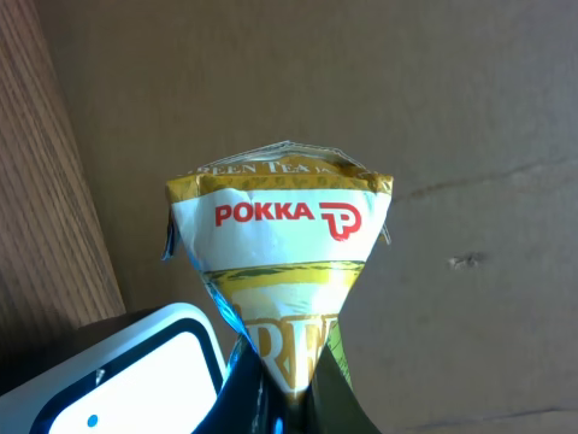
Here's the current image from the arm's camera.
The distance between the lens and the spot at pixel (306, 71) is 24.7 cm.
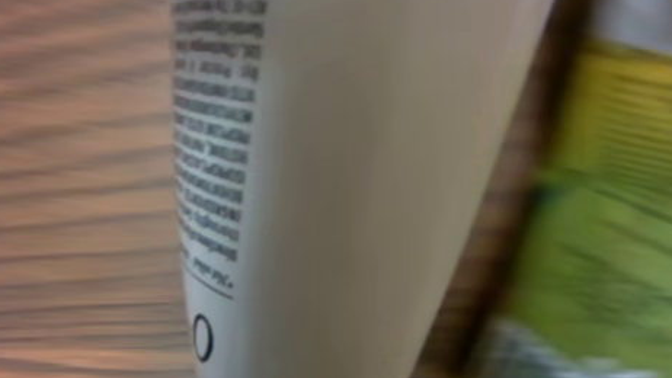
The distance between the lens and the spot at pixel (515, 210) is 13.0 cm.
